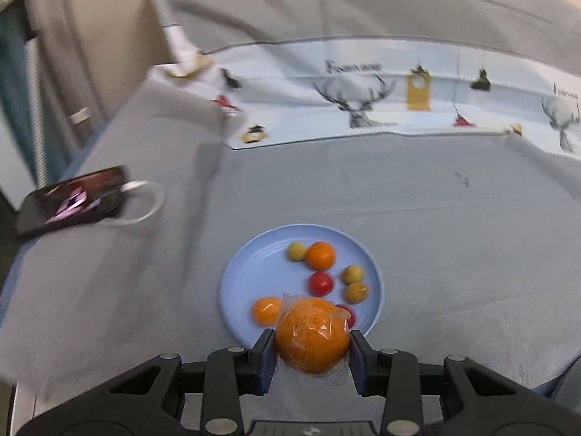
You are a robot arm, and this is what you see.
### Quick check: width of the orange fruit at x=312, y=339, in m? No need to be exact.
0.03m.

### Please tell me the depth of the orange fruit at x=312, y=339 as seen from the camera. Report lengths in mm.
126mm.

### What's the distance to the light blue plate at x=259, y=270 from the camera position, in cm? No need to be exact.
40cm.

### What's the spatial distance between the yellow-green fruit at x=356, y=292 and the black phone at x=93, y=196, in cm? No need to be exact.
33cm.

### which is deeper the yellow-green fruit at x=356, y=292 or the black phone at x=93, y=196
The yellow-green fruit.

